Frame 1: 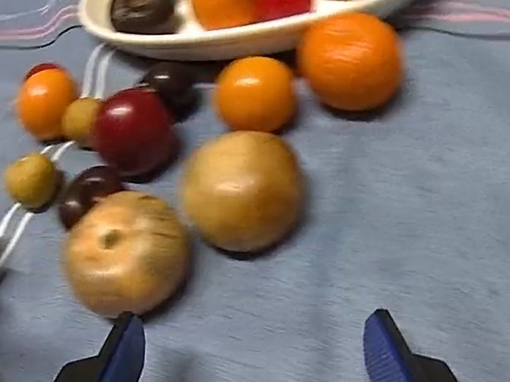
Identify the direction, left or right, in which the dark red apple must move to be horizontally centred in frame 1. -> right
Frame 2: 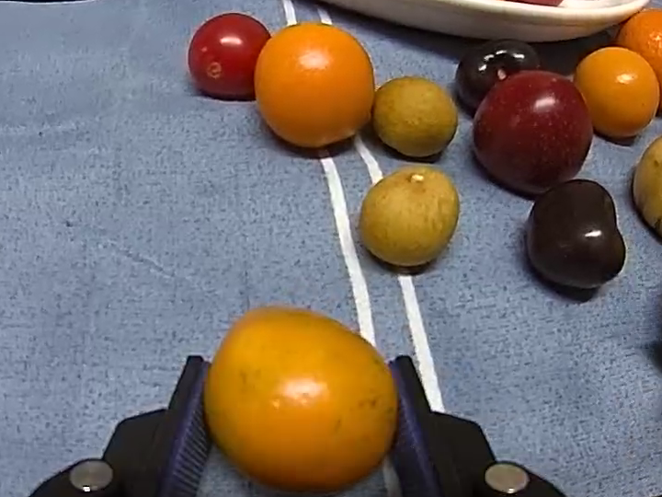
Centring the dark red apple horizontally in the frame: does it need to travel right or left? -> left
